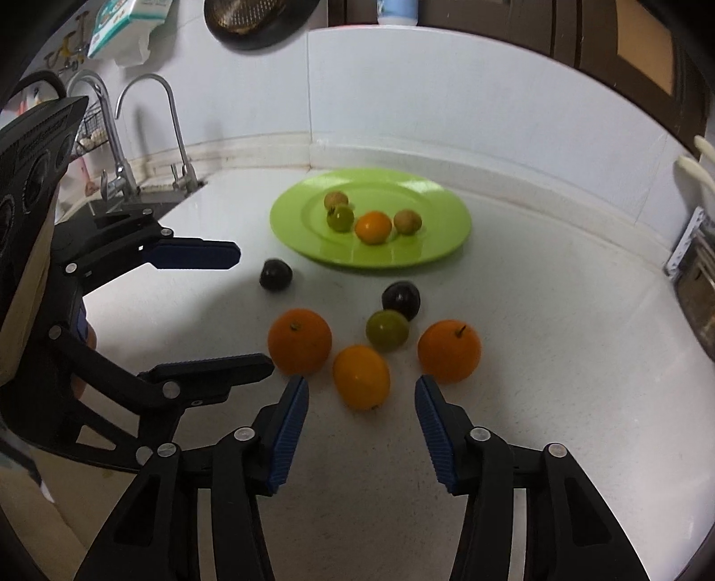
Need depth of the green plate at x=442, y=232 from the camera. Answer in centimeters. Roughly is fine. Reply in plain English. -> Along the camera's viewing axis, the green plate at x=442, y=232 is 26 centimeters out.
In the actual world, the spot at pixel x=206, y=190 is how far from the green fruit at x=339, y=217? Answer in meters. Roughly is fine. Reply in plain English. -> The estimated distance from the green fruit at x=339, y=217 to the spot at pixel x=206, y=190 is 0.29 meters.
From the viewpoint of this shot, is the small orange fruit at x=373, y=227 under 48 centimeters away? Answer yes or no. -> Yes
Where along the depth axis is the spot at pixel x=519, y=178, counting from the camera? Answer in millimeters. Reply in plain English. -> Measured from the camera, the spot at pixel x=519, y=178 is 317 millimeters away.
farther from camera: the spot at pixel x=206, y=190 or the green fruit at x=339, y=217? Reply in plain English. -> Of the spot at pixel x=206, y=190 and the green fruit at x=339, y=217, the one with the larger depth is the spot at pixel x=206, y=190.
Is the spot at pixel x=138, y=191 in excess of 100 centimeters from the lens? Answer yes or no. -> No
